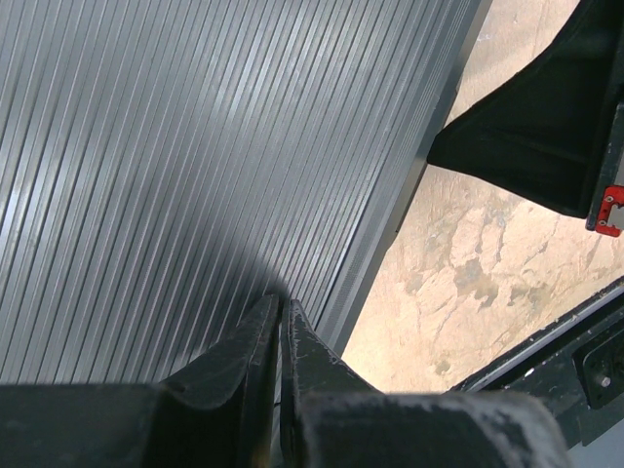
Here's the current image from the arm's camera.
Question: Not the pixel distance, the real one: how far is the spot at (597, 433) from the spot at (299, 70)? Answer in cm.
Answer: 46 centimeters.

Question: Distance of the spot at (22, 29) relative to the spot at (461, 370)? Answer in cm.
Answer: 34 centimeters.

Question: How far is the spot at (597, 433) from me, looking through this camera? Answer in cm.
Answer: 41 centimeters.

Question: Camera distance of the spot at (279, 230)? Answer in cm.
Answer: 14 centimeters.

